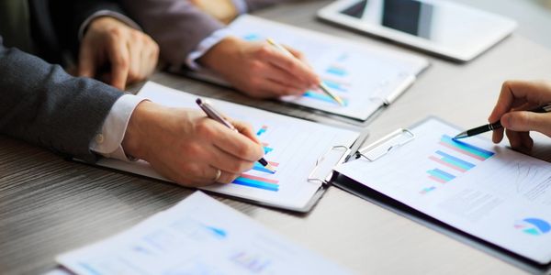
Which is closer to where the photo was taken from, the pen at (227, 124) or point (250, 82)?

pen at (227, 124)

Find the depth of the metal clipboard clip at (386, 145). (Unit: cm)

119.2

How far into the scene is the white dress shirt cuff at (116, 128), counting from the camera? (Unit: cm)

114.3

